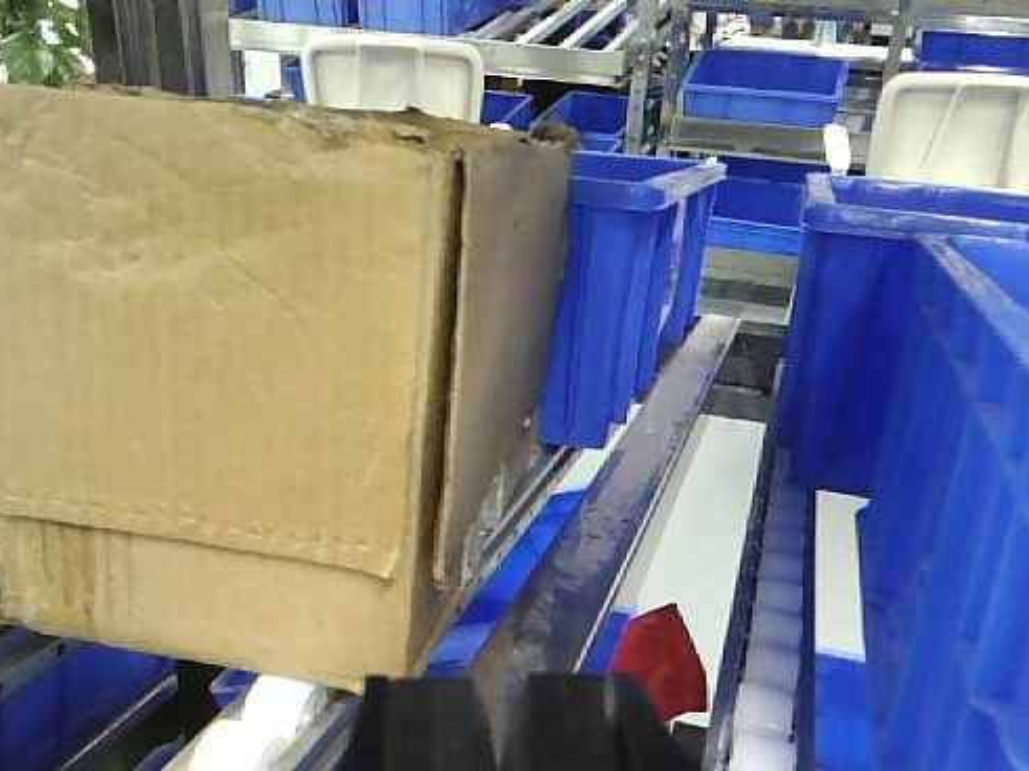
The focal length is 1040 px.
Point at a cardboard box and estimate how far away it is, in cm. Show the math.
Location: (187, 367)
Edge pixels: (145, 649), (201, 101)
Size in pixels = √((201 − 145)² + (649 − 101)²) = 551 px
True size ≈ 20.5 cm
Distance from the camera = focal length × true size ÷ size in pixels = 1040 × 20.5 ÷ 551 = 38.7 cm
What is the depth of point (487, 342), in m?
0.415
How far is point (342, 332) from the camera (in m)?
0.345
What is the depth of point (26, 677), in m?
0.448
